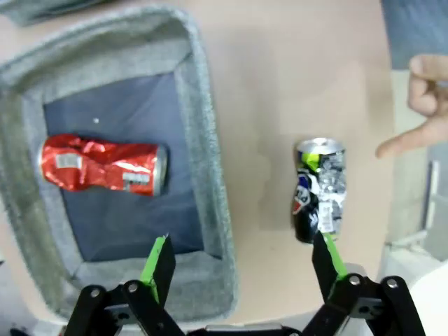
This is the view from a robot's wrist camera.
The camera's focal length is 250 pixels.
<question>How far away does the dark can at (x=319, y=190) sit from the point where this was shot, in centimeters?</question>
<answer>Close to 24.8 cm.</answer>
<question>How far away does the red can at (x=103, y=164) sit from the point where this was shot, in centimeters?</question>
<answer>Close to 21.3 cm.</answer>
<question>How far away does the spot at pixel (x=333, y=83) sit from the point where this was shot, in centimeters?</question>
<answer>Close to 26.3 cm.</answer>
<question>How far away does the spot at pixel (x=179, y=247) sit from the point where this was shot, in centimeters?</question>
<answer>Close to 28.9 cm.</answer>
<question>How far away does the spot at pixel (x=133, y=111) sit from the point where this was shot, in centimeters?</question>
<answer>Close to 25.0 cm.</answer>
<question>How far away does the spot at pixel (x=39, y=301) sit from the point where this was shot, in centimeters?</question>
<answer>Close to 31.0 cm.</answer>
